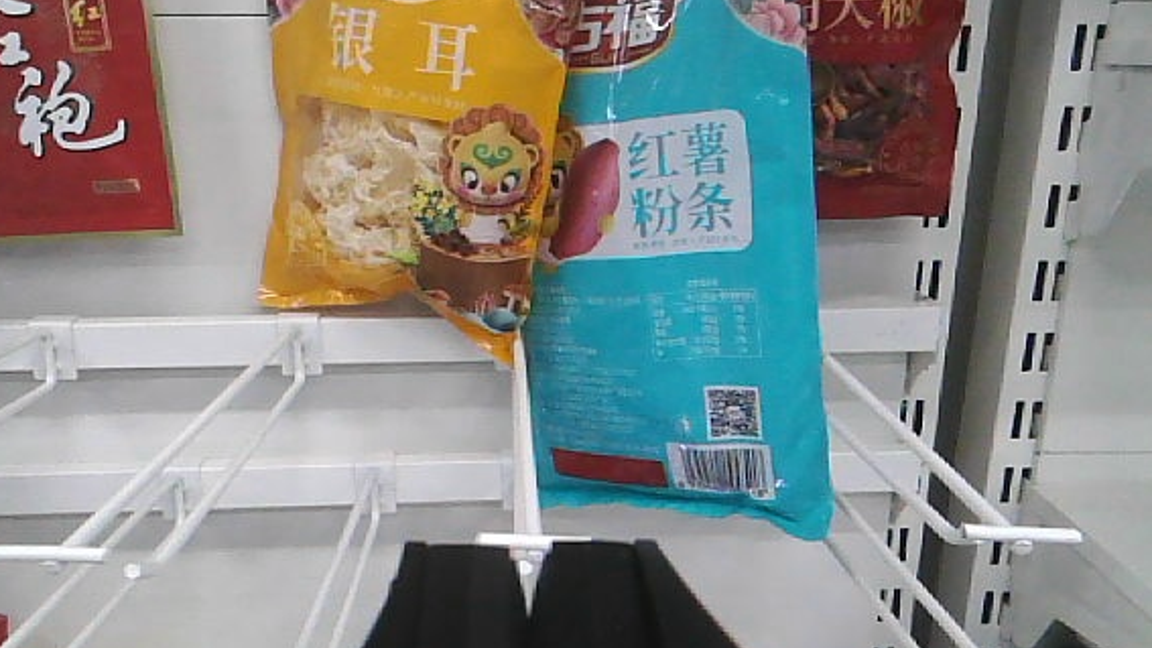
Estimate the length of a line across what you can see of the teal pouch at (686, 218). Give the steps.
True span: about 14.1 cm
Opposite edges: (545, 226), (813, 211)
Apparent span = sqrt((813 - 545)^2 + (226 - 211)^2) = 268 px
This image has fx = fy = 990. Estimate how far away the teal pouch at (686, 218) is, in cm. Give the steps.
Distance from the camera = focal length * true span / apparent span = 990 * 14.1 / 268 = 52.1 cm
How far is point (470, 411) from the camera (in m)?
0.664
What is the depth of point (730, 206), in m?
0.510
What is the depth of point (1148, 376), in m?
0.689
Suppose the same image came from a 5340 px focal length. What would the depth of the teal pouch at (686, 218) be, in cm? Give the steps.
Distance from the camera = focal length * true span / apparent span = 5340 * 14.1 / 268 = 280.9 cm
